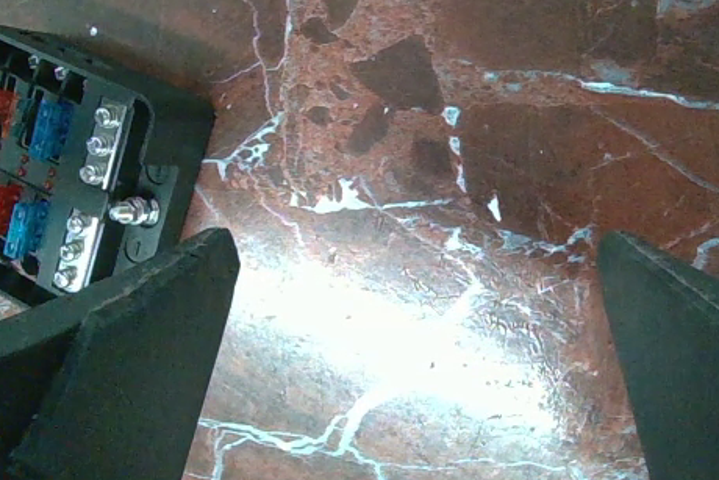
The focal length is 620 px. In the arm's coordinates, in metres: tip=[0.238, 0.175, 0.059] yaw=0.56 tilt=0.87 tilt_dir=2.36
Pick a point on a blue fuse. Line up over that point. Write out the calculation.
Blue fuse: pixel (28, 221)
Going straight down, the gripper lands at: (443, 218)
Error right in the picture ~ -0.139 m
Error up in the picture ~ -0.003 m
Picture right, in the arm's axes = (cos(yaw), sin(yaw)) = (cos(0.56), sin(0.56)) = (0.847, 0.531)
Picture up, in the arm's axes = (-sin(yaw), cos(yaw)) = (-0.531, 0.847)
Move = error right * picture right + error up * picture up = -0.139 * (0.847, 0.531) + (-0.003) * (-0.531, 0.847) = (-0.116, -0.076) m
Goal = tip + move = (0.238, 0.175) + (-0.116, -0.076) = (0.122, 0.099) m
Length of the move = sqrt((-0.116)**2 + (-0.076)**2) = 0.139 m
Lined up before moving (within 0.02 m)? 0.139 >= 0.02, so no
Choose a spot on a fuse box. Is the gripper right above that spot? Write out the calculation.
Fuse box: pixel (80, 193)
Going straight down, the gripper lands at: (443, 218)
Error right in the picture ~ -0.120 m
Error up in the picture ~ 0.007 m
Picture right, in the arm's axes = (cos(yaw), sin(yaw)) = (cos(0.56), sin(0.56)) = (0.847, 0.531)
Picture up, in the arm's axes = (-sin(yaw), cos(yaw)) = (-0.531, 0.847)
Move = error right * picture right + error up * picture up = -0.120 * (0.847, 0.531) + 0.007 * (-0.531, 0.847) = (-0.105, -0.058) m
Goal = tip + move = (0.238, 0.175) + (-0.105, -0.058) = (0.133, 0.117) m
Length of the move = sqrt((-0.105)**2 + (-0.058)**2) = 0.120 m
Lined up (within 0.02 m)? 0.120 >= 0.02, so no
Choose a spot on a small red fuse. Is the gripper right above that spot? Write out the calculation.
Small red fuse: pixel (0, 100)
Going straight down, the gripper lands at: (443, 218)
Error right in the picture ~ -0.146 m
Error up in the picture ~ 0.038 m
Picture right, in the arm's axes = (cos(yaw), sin(yaw)) = (cos(0.56), sin(0.56)) = (0.847, 0.531)
Picture up, in the arm's axes = (-sin(yaw), cos(yaw)) = (-0.531, 0.847)
Move = error right * picture right + error up * picture up = -0.146 * (0.847, 0.531) + 0.038 * (-0.531, 0.847) = (-0.144, -0.045) m
Goal = tip + move = (0.238, 0.175) + (-0.144, -0.045) = (0.094, 0.130) m
Length of the move = sqrt((-0.144)**2 + (-0.045)**2) = 0.151 m
Lined up (within 0.02 m)? 0.151 >= 0.02, so no
